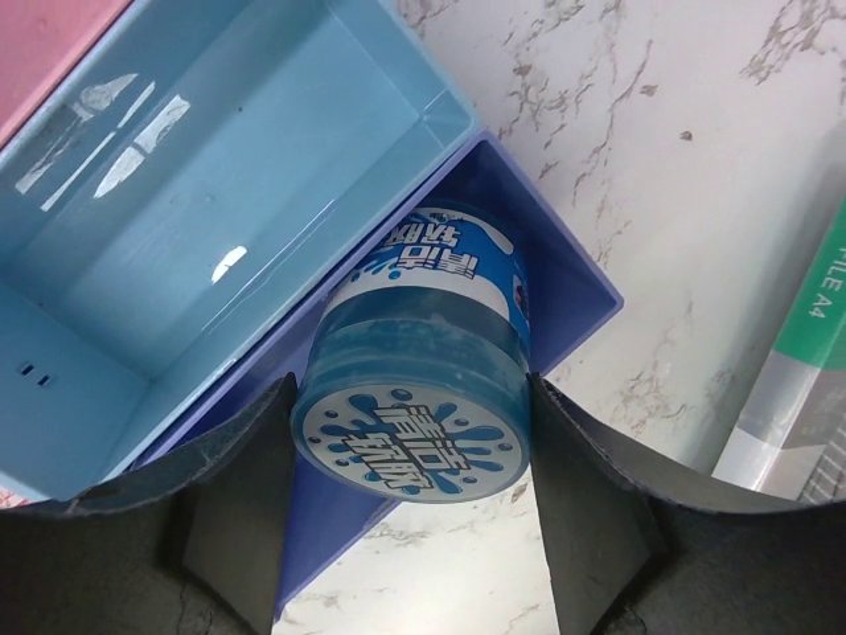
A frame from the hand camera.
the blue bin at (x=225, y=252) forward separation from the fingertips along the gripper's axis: 0.072 m
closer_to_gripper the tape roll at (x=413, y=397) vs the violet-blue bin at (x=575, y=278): the tape roll
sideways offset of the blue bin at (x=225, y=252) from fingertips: left 0.075 m
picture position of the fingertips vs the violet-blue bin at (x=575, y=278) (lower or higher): lower
